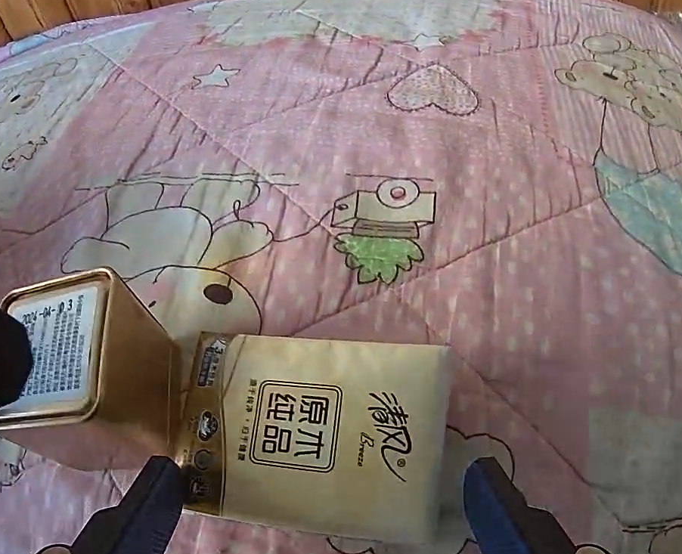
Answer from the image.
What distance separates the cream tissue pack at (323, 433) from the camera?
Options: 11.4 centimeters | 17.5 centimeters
11.4 centimeters
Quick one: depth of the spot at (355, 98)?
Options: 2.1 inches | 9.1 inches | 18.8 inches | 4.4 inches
9.1 inches
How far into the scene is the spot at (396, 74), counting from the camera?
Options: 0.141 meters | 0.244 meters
0.244 meters
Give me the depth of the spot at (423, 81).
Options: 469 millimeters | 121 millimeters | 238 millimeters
238 millimeters
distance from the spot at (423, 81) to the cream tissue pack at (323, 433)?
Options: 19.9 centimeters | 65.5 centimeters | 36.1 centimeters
19.9 centimeters
